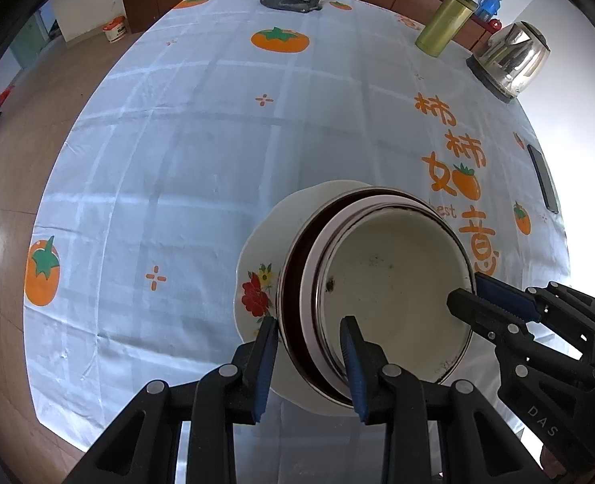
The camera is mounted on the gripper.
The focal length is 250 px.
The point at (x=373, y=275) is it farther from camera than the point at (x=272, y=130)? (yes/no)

No.

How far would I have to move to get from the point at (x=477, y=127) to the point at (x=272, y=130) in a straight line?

14.1 inches.

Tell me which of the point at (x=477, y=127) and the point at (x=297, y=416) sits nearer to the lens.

The point at (x=297, y=416).

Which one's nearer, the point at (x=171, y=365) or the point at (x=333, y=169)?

The point at (x=171, y=365).

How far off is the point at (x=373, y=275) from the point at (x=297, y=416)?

5.5 inches.

